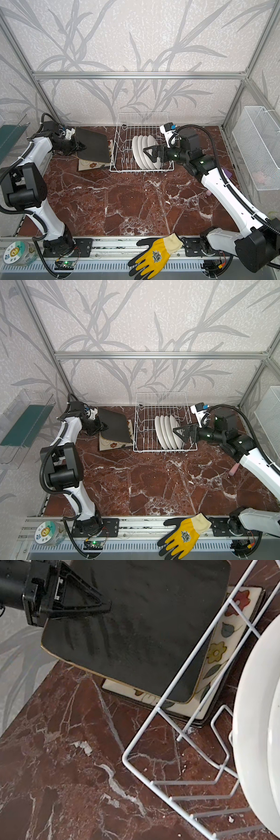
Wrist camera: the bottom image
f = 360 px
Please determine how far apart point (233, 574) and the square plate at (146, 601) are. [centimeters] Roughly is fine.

about 20cm

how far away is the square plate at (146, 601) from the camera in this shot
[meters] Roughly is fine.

about 0.46m

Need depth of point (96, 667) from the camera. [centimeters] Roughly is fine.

about 45cm

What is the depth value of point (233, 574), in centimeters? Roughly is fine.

about 58cm

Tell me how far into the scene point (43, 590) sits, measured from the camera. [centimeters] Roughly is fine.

about 43cm

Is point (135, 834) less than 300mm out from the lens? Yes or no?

no

